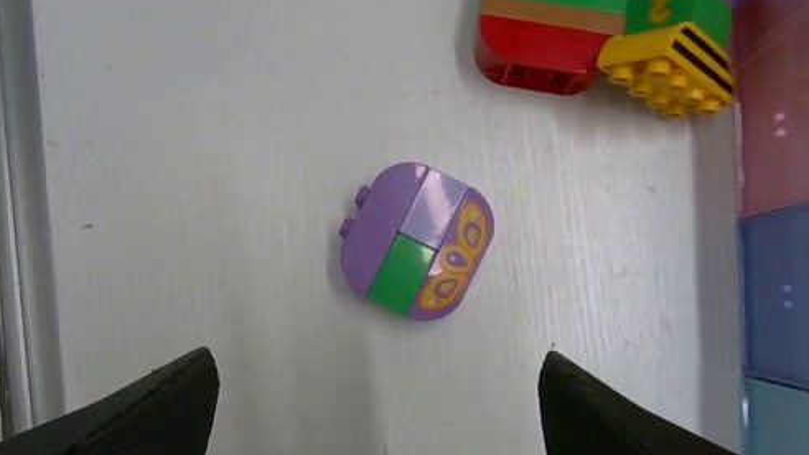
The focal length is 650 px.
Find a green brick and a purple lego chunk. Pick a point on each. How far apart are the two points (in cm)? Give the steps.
Green brick: pixel (404, 269), depth ≈ 28.2 cm
Purple lego chunk: pixel (386, 201), depth ≈ 28.4 cm
Difference in the image plane ≈ 3.1 cm
Depth difference = 28.4 - 28.2 = 0.2 cm
Total distance = √(difference in the image plane² + depth difference²) = √(3.1² + 0.2²) = 3.1 cm
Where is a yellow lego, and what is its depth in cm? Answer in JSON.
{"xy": [674, 70], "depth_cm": 26.1}
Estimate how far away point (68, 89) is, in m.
0.32
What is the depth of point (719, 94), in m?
0.28
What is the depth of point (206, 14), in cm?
31.8
